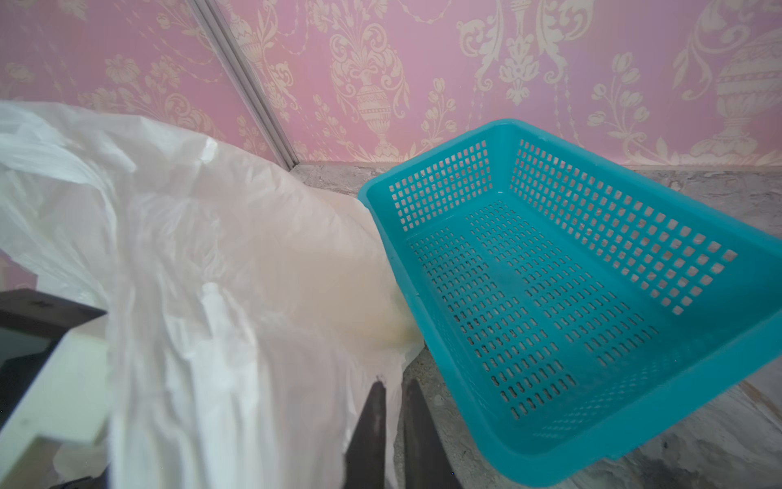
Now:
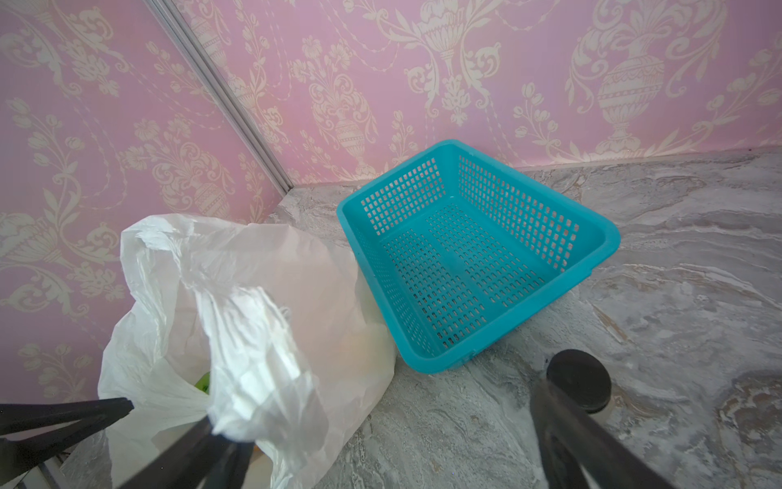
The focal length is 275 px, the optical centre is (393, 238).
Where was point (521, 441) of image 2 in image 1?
out of view
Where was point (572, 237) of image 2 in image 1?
[715, 268]
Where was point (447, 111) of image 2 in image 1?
[504, 84]
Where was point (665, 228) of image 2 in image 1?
out of view
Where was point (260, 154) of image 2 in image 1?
[263, 120]
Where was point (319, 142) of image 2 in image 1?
[334, 111]
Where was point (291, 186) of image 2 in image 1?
[296, 162]
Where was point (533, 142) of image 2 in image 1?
[609, 133]
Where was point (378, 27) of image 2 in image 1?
out of view
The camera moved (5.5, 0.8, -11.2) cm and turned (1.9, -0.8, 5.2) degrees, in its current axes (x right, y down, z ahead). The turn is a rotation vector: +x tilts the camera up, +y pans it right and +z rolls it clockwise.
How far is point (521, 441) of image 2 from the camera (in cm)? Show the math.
In image 1: out of view, so can't triangulate
Depth by eye ~ 28.5 cm
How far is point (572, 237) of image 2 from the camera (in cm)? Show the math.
In image 1: (715, 268)
Lens distortion: small
With the camera's turn undone = (715, 268) rotated by (-1.9, 0.8, -5.2) degrees = (727, 248)
Parallax in x = 727 - 572 = 155 px
Pixels from centre = 727 - 393 = 334 px
Depth = (focal length * move right - pixels from centre * move ahead) / parallax = (275 * 5.5 - 334 * (-11.2)) / 155 = (1512.5 - (-3740.8)) / 155 = 5253.3 / 155 = 33.9 cm
